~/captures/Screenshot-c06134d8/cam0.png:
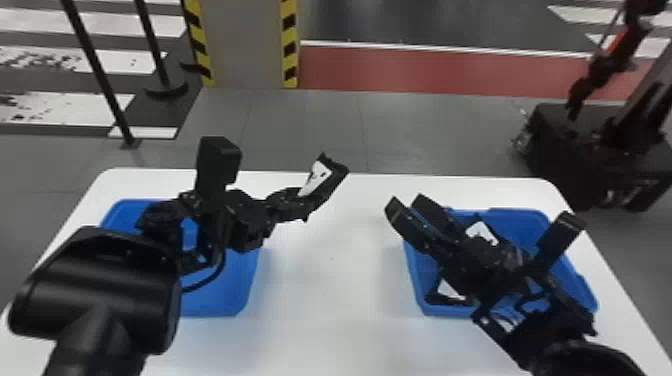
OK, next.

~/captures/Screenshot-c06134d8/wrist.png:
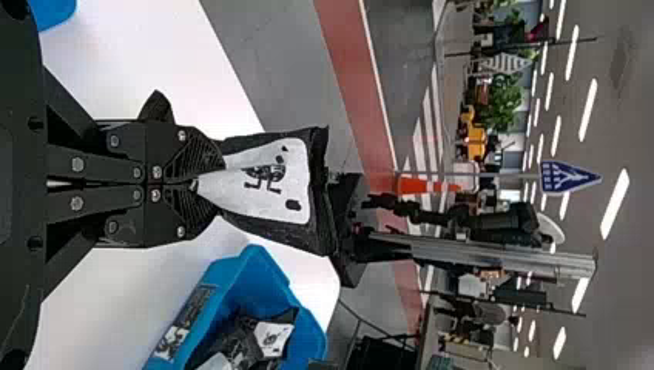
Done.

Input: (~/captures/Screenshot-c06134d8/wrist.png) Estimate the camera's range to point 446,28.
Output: 739 centimetres
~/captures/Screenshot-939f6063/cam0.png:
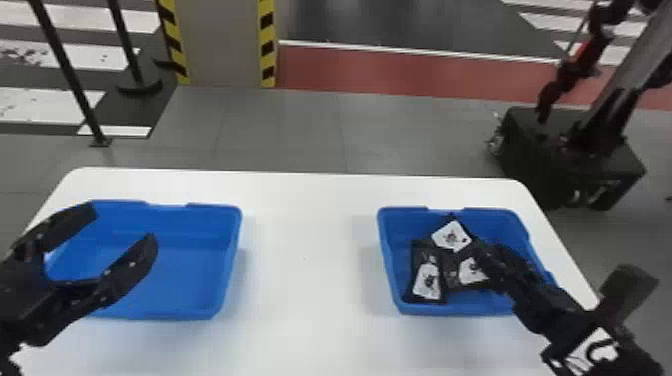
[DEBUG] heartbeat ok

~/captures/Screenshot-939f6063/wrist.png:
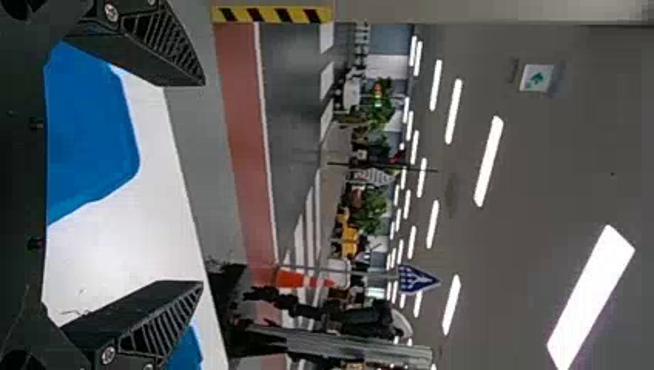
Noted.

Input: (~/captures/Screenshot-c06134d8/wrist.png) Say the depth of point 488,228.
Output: 171 centimetres
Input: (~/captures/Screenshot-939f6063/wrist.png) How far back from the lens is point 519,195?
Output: 361 centimetres
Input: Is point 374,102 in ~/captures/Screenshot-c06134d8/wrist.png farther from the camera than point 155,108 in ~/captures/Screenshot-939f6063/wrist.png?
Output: Yes
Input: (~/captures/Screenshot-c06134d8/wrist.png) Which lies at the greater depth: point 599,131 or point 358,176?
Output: Point 599,131
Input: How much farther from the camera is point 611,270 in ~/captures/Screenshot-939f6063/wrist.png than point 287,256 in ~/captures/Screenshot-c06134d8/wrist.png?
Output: 147 centimetres
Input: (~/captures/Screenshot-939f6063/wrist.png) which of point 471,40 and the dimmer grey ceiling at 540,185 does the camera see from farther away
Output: Point 471,40
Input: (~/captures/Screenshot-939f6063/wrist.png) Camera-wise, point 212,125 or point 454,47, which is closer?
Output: Point 212,125
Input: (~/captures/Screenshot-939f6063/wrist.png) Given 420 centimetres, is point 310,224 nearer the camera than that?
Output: No
